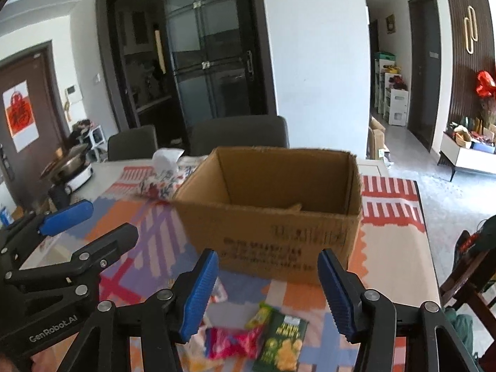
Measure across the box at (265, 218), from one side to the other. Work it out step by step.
True size ≈ 20.0 cm
Edges: (261, 277), (270, 147)
Size in the image = √((270 − 261)² + (277 − 147)²) = 130 px
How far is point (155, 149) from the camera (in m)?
0.88
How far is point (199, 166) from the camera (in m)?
0.32
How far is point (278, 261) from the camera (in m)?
0.27
